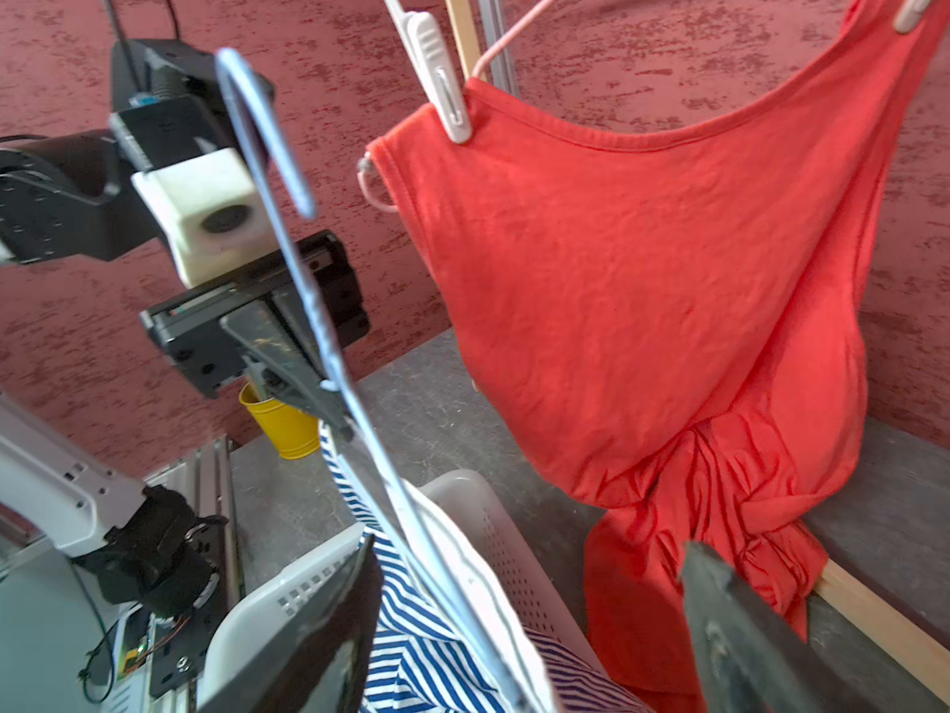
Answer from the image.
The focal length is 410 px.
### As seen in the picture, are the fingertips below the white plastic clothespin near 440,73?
yes

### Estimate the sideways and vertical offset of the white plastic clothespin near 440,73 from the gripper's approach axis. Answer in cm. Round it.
5 cm to the left, then 11 cm up

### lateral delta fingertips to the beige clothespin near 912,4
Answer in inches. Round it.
10 in to the right

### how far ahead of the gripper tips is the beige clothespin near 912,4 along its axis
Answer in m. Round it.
0.26 m

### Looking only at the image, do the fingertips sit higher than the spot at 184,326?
no

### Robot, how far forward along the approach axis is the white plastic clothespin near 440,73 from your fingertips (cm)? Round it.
18 cm

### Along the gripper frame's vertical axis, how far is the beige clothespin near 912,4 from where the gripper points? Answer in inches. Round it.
6 in up

